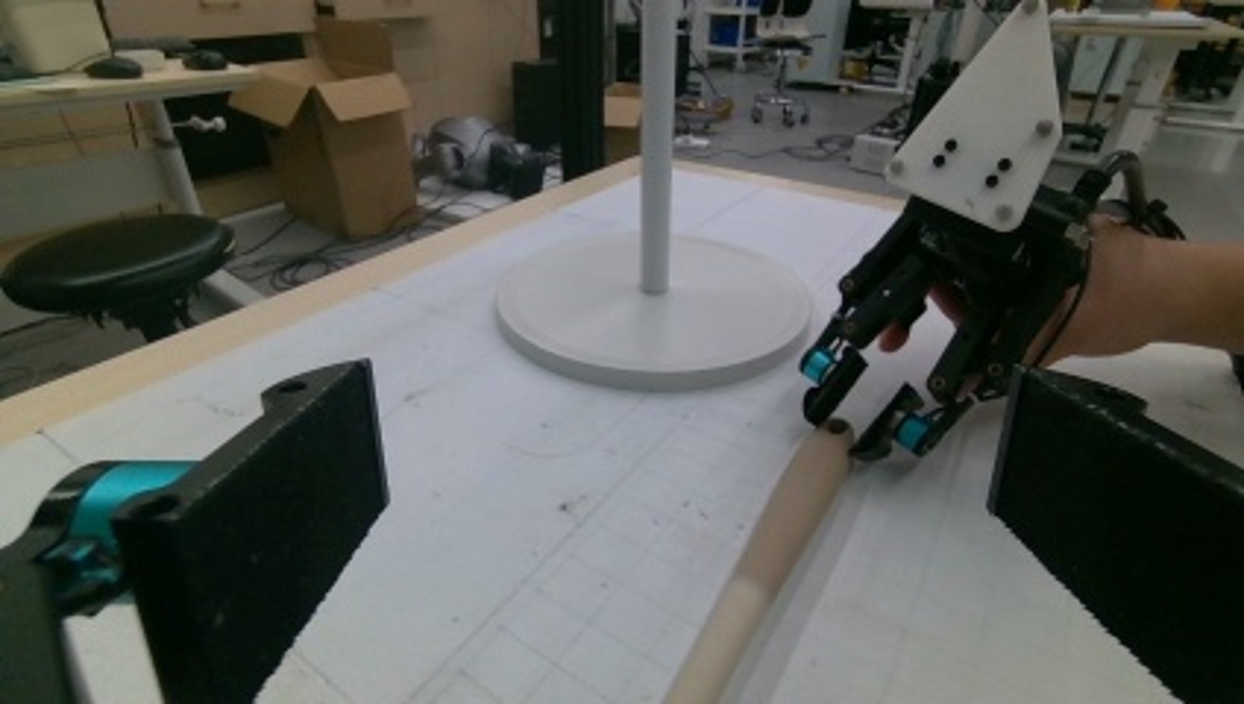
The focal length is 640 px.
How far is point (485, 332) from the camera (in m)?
0.401
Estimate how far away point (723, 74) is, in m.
4.250
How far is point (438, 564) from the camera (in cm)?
24.7
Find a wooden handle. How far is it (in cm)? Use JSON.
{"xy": [814, 476], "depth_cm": 27.4}
